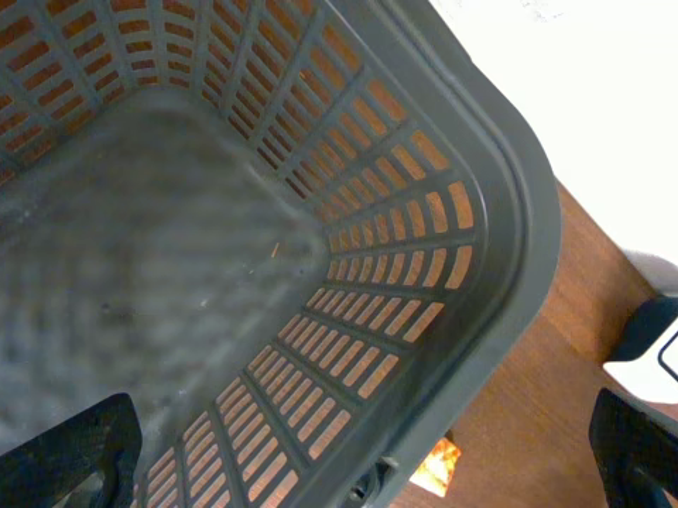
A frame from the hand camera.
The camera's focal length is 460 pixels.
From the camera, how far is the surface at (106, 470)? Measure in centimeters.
8.8 centimetres
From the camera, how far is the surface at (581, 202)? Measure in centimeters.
57.4 centimetres
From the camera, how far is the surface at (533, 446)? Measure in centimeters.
52.5 centimetres
